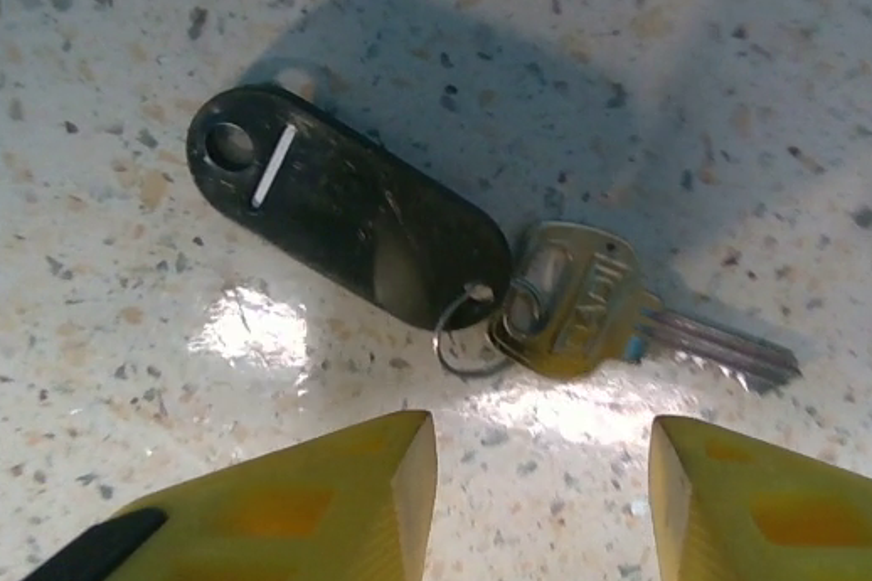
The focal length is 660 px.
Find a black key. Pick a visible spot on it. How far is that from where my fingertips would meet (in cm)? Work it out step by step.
Where the fingertips would meet: pixel (542, 448), depth ≈ 9.3 cm
Black key: pixel (315, 187), depth ≈ 9.0 cm
Ahead = object depth − fingertip depth = 9.0 − 9.3 = -0.3 cm
Right of the fingertips ≈ -3.1 cm
Down from the fingertips ≈ -3.7 cm
Distance = √(ahead² + right² + down²) = √((-0.3)² + (-3.1)² + (-3.7)²) = 4.8 cm
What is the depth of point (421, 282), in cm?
9.5
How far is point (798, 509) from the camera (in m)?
0.072
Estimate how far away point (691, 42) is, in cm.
9.5
